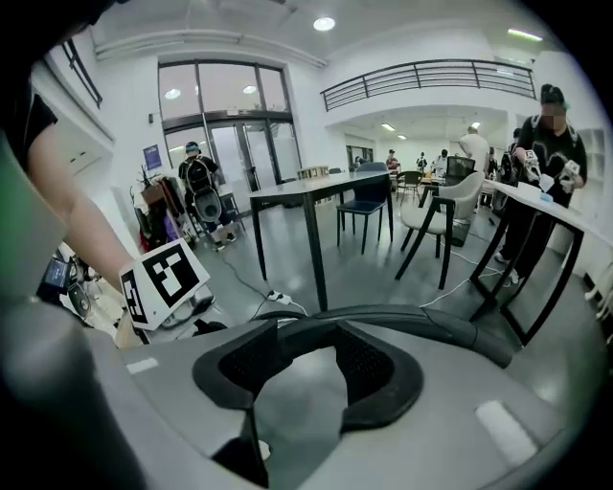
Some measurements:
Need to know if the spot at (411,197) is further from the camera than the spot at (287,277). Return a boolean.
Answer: True
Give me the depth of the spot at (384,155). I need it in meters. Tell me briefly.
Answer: The spot at (384,155) sits about 4.78 metres away.
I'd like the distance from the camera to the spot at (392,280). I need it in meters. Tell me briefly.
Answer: 1.00 metres.
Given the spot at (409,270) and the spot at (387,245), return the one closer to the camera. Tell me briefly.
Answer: The spot at (409,270) is in front.
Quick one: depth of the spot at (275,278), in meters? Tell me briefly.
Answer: Approximately 1.29 metres.
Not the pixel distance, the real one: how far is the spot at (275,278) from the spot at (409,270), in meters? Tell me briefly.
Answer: Around 1.17 metres, point to point.
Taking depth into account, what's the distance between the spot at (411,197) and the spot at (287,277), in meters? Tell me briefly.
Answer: Just about 3.54 metres.
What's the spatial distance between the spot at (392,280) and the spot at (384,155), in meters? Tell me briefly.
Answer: ~6.06 metres
